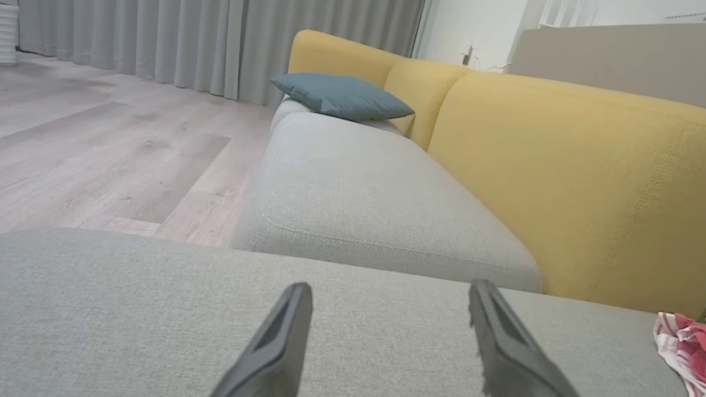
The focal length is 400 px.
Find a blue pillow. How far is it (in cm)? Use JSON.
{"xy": [342, 96], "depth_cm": 163.9}
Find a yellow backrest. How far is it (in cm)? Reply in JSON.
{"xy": [626, 181], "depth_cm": 67.1}
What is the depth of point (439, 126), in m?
1.588
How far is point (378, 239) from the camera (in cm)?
66.0
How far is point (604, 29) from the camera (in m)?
1.244
